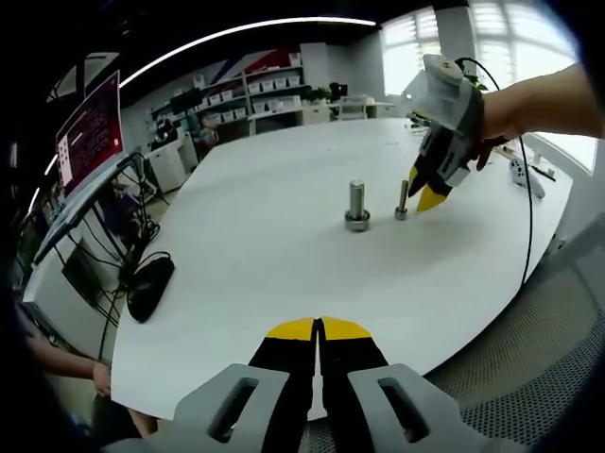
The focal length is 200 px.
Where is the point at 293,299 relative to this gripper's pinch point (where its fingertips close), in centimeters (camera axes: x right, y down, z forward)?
(-1.8, 2.2, 7.5)

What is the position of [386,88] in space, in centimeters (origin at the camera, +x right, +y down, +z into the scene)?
(156.3, -304.6, 328.0)

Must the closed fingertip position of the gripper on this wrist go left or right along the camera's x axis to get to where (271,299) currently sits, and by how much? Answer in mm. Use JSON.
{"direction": "left", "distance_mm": 42}

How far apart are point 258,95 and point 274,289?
5.557 meters

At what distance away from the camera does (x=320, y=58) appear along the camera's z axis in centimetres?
382.5

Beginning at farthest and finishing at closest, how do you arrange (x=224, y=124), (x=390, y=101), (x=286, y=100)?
1. (x=224, y=124)
2. (x=390, y=101)
3. (x=286, y=100)

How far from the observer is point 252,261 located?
0.249 meters

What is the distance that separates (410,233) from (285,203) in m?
0.217

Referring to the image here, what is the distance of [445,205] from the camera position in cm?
29.3

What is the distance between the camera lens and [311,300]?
7.71 inches

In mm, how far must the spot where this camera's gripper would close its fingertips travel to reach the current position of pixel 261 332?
83

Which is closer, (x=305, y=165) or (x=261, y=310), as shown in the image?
(x=261, y=310)

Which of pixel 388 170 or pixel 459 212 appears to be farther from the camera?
pixel 388 170

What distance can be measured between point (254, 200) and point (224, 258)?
0.508ft

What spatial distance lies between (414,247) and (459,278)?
0.074m

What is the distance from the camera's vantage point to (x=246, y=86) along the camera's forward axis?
13.184ft

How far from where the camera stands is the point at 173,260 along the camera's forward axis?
267mm

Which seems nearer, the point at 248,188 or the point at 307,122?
the point at 248,188

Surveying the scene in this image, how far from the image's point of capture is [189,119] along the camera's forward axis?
2966mm

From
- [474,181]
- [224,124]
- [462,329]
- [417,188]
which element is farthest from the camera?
[224,124]

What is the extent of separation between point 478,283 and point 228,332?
0.933 ft

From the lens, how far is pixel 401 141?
24.64 inches

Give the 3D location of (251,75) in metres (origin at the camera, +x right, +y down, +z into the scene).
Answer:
(-1.604, -4.062, 3.876)

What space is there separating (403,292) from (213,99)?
591.0cm

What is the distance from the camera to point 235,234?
11.80 inches

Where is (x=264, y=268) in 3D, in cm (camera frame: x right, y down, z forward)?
(-6.0, 4.7, 23.8)

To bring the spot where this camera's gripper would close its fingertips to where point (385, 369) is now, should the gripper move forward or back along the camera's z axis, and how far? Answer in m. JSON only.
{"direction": "back", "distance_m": 0.068}
